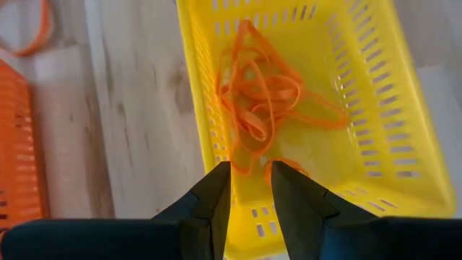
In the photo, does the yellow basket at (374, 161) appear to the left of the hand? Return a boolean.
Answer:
false
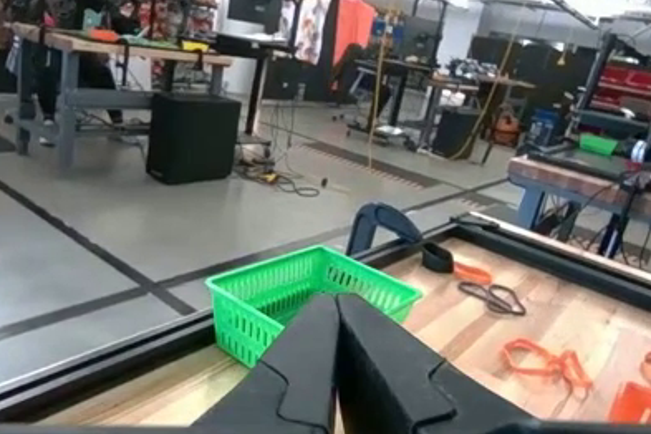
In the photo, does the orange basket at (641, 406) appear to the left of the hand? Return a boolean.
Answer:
false
